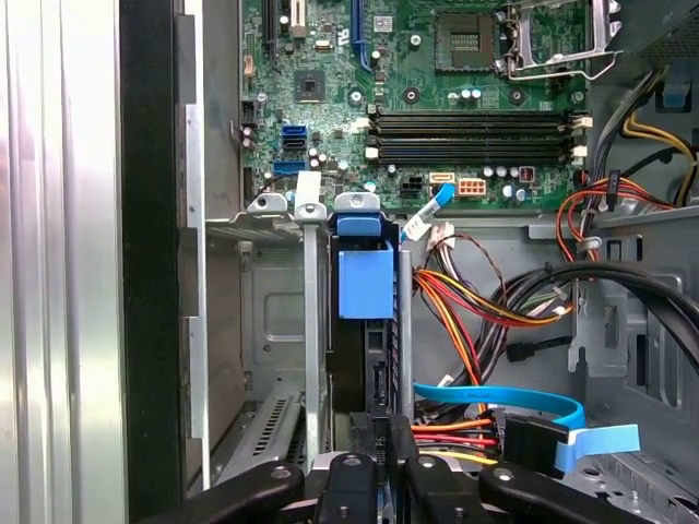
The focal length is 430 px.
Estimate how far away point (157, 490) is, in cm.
14.9
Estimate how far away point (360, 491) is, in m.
0.09
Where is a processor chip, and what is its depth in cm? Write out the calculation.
Position in the image: (464, 35)
Edge pixels: (435, 42), (493, 42)
Apparent size = 493 − 435 = 58 px
Actual size ≈ 4.1 cm
Depth = focal length × actual size / apparent size = 430 × 4.1 / 58 = 30.4 cm
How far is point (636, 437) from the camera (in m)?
0.13
